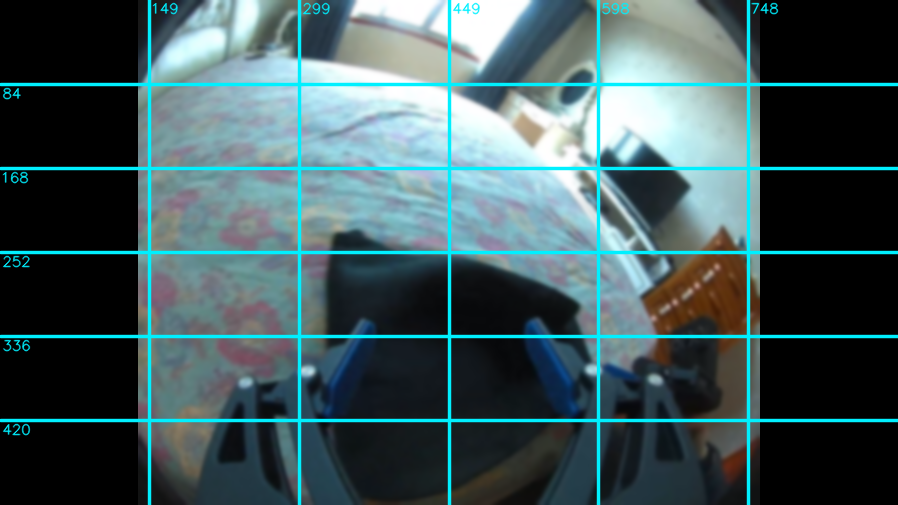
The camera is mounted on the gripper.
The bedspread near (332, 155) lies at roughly 34.7 cm from the camera.
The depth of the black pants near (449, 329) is 23.1 cm.
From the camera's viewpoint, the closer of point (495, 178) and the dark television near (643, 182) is point (495, 178).
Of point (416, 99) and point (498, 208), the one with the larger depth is point (416, 99).
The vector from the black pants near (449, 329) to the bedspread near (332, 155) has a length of 34.0 cm.
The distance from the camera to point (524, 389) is 22.6 cm.
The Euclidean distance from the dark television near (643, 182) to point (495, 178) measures 158.8 cm.
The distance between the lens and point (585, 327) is 37.3 cm.
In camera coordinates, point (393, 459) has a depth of 13.8 cm.
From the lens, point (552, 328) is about 27.4 cm away.
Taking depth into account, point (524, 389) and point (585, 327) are 22.3 cm apart.
